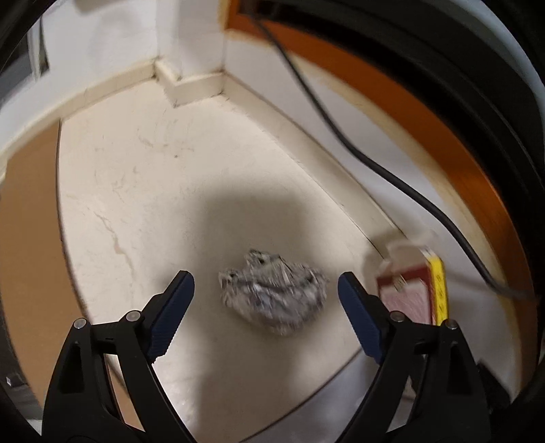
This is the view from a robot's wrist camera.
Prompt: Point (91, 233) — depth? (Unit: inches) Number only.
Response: 6.9

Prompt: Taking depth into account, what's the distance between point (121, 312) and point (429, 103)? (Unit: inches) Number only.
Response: 12.6

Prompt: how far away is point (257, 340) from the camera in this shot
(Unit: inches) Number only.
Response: 6.5

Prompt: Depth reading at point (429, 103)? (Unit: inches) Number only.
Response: 4.3

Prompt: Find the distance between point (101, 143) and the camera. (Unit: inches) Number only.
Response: 9.2

